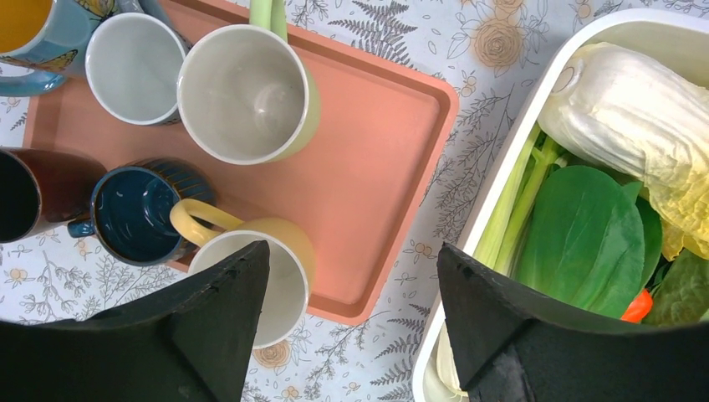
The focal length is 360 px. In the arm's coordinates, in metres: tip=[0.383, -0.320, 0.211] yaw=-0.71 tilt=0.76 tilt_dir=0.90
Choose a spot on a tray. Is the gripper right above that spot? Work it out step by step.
Tray: at (345, 188)
Going straight down, the gripper lands at: (360, 203)
Gap right in the picture ~ -0.014 m
Gap up in the picture ~ 0.013 m
Picture right, in the arm's axes = (cos(yaw), sin(yaw)) = (cos(-0.71), sin(-0.71)) = (0.758, -0.652)
Picture up, in the arm's axes = (-sin(yaw), cos(yaw)) = (0.652, 0.758)
Move = gap right * picture right + gap up * picture up = -0.014 * (0.758, -0.652) + 0.013 * (0.652, 0.758) = (-0.002, 0.019) m
Goal = tip + move = (0.383, -0.320) + (-0.002, 0.019) = (0.381, -0.301) m
Length of the move = sqrt((-0.002)**2 + 0.019**2) = 0.019 m
Lined up (within 0.02 m)? 0.019 < 0.02, so yes
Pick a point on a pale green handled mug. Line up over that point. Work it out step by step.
Pale green handled mug: at (247, 91)
Going straight down, the gripper lands at: (360, 203)
Gap right in the picture ~ -0.093 m
Gap up in the picture ~ 0.093 m
Picture right, in the arm's axes = (cos(yaw), sin(yaw)) = (cos(-0.71), sin(-0.71)) = (0.758, -0.652)
Picture up, in the arm's axes = (-sin(yaw), cos(yaw)) = (0.652, 0.758)
Move = gap right * picture right + gap up * picture up = -0.093 * (0.758, -0.652) + 0.093 * (0.652, 0.758) = (-0.010, 0.131) m
Goal = tip + move = (0.383, -0.320) + (-0.010, 0.131) = (0.373, -0.189) m
Length of the move = sqrt((-0.010)**2 + 0.131**2) = 0.131 m
Already lined up (within 0.02 m)? 0.131 >= 0.02, so no
